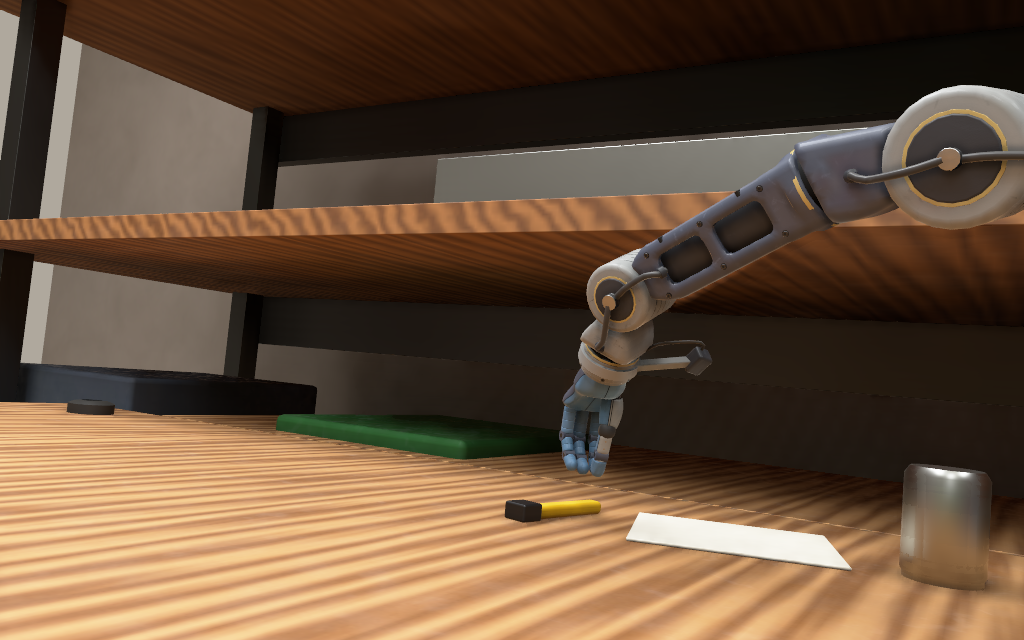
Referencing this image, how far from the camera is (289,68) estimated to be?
2.57 meters

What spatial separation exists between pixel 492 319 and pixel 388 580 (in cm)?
192.8

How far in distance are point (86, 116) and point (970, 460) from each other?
181.63 inches

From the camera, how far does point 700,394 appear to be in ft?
8.52

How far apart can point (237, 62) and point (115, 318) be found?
2.20 m

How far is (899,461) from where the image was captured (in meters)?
2.29

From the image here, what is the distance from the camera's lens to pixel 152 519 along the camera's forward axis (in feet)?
2.42

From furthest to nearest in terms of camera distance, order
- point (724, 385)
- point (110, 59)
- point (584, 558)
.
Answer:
point (110, 59) > point (724, 385) > point (584, 558)

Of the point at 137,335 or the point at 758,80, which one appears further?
the point at 137,335

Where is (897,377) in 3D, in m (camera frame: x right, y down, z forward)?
(0.922, 0.138, 1.923)

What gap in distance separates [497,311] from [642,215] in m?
1.45

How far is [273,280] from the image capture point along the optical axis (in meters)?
2.34

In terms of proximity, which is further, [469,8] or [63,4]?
[63,4]

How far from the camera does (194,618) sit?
480mm

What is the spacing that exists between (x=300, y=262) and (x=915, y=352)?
1.46m

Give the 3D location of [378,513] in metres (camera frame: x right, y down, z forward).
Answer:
(-0.144, 0.208, 0.865)

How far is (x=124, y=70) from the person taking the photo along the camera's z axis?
14.456 ft

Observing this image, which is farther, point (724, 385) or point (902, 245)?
point (724, 385)

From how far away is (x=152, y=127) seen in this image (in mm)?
4225

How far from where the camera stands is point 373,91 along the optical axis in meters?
2.72

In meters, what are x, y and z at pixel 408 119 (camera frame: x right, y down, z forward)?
(-0.358, -0.693, 2.779)

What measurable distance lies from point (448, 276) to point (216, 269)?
728 mm

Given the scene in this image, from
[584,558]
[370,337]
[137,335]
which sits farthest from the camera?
[137,335]
